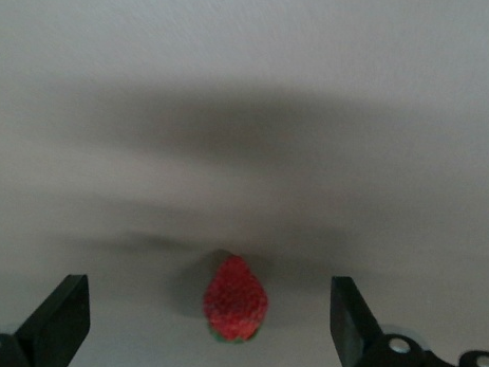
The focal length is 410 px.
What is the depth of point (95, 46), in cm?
18.2
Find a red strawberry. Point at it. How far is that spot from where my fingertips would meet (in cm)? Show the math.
Where the fingertips would meet: pixel (211, 285), depth ~ 16.4 cm
Red strawberry: pixel (234, 300), depth ~ 18.8 cm
Forward = object depth - fingertip depth = 18.8 - 16.4 = 2.4 cm
Right of the fingertips ~ 1.0 cm
Down from the fingertips ~ 1.6 cm
Total distance = sqrt(forward**2 + right**2 + down**2) = sqrt(2.4**2 + 1.0**2 + 1.6**2) = 3.1 cm
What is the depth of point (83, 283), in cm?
14.6
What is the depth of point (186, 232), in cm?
20.3
